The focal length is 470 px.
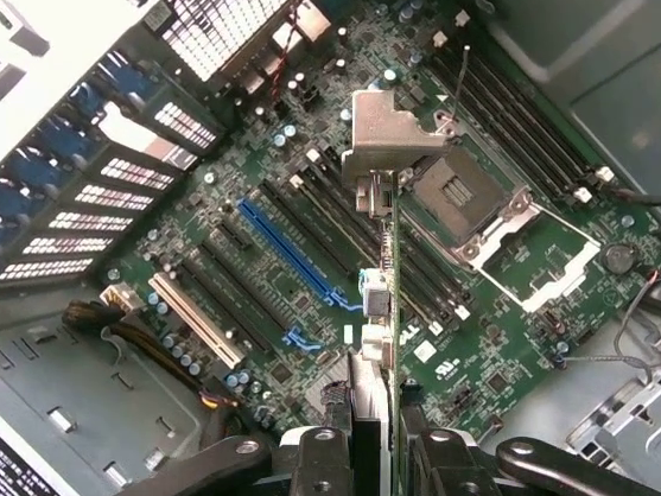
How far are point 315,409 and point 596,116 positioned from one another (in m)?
0.279

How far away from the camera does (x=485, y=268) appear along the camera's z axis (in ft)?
1.088

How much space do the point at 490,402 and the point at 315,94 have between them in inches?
9.99

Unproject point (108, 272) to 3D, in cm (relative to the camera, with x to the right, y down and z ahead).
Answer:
(-16.3, 1.8, 34.7)

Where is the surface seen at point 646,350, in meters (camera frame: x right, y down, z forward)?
(0.241, 0.078, 0.343)

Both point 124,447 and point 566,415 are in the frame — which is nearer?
point 124,447

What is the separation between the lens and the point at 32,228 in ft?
0.792

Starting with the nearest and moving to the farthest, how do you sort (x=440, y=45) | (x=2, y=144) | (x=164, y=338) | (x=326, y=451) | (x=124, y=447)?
(x=326, y=451)
(x=2, y=144)
(x=124, y=447)
(x=440, y=45)
(x=164, y=338)

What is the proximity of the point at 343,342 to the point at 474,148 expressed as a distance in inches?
6.57

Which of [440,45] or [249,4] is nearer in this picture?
[249,4]

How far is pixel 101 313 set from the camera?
285 millimetres

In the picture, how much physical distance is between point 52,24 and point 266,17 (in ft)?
0.590

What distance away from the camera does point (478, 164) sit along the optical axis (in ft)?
1.080

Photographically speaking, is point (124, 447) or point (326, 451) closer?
point (326, 451)

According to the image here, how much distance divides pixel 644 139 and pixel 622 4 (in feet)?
0.301

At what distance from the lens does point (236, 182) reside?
1.119ft

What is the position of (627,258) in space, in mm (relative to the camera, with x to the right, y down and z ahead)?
(210, 7, 321)

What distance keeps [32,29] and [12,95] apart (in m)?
0.205

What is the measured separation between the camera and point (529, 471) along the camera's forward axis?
0.307 ft

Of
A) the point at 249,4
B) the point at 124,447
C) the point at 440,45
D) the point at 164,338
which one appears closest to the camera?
the point at 124,447

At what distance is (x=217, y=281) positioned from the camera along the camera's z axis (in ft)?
1.121

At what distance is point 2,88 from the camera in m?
0.329

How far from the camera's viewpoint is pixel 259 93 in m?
0.334
